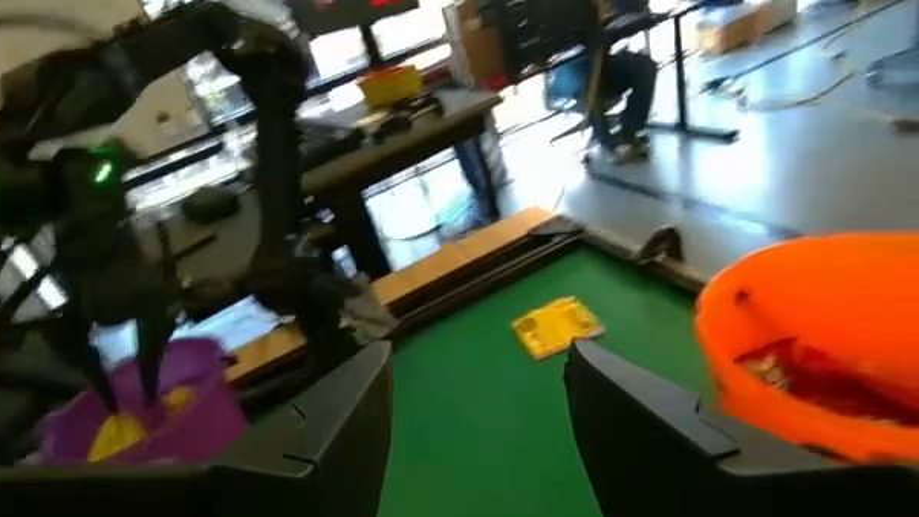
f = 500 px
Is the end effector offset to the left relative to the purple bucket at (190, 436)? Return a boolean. False
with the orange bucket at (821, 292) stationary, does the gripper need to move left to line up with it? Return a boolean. False
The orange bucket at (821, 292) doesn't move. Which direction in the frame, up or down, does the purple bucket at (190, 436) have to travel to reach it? Up.
